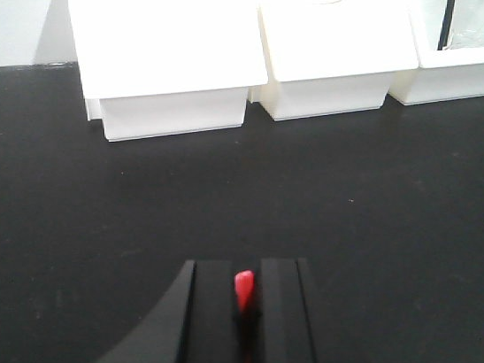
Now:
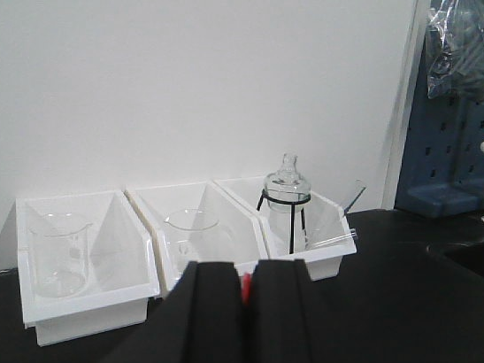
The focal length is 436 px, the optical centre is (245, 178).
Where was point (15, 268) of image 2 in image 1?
[71, 60]
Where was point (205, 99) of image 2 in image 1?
out of view
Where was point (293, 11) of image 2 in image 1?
out of view
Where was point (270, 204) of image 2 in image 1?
out of view
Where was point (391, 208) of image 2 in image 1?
out of view
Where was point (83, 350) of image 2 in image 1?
[164, 149]
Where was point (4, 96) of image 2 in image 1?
out of view
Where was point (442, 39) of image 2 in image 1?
out of view
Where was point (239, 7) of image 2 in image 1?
out of view
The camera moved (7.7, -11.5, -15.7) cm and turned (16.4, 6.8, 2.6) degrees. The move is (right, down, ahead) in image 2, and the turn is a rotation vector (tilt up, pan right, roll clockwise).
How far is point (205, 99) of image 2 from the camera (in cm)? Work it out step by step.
Same point in image 1: out of view, so can't triangulate
Estimated depth: about 74.3 cm
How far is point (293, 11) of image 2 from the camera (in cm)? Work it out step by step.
Same point in image 1: out of view, so can't triangulate
Estimated depth: about 76.8 cm
